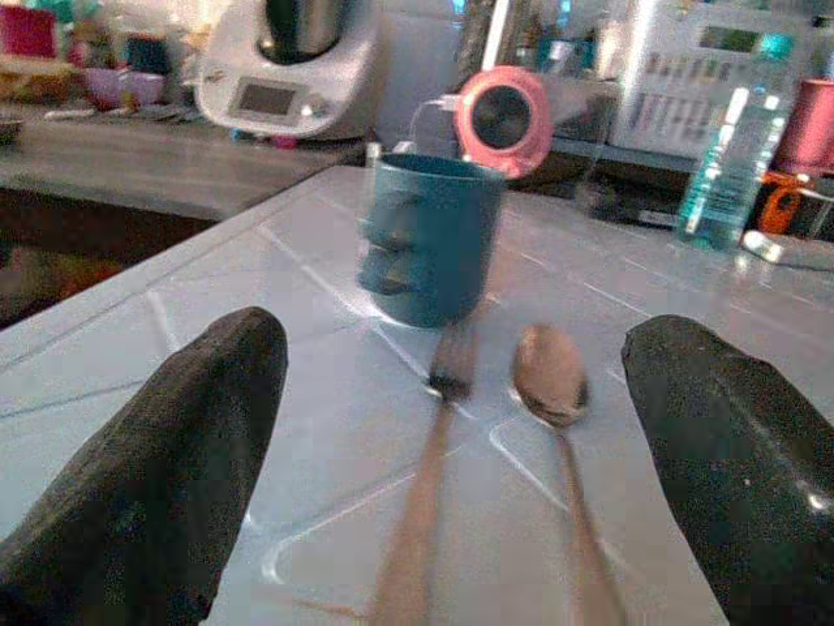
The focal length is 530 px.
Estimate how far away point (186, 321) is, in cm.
27.3
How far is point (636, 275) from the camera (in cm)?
44.5
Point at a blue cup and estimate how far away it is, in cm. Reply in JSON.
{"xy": [433, 215], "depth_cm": 26.8}
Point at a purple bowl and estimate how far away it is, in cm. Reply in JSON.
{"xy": [106, 84], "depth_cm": 95.7}
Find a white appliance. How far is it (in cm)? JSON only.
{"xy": [322, 97], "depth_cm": 83.1}
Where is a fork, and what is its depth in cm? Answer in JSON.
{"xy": [400, 603], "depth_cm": 13.5}
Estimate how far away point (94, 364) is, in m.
0.23
